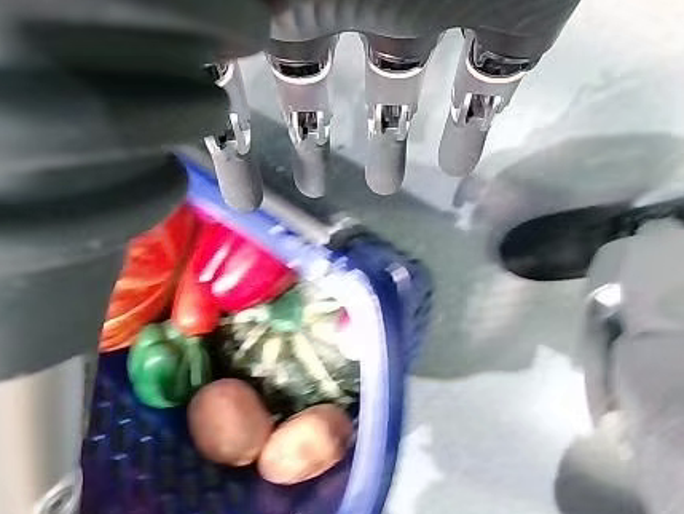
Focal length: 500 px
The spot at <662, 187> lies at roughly 22.3 in from the camera.
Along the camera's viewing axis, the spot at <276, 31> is 4.0 in out.
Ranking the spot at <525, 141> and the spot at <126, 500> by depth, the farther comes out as the spot at <525, 141>.
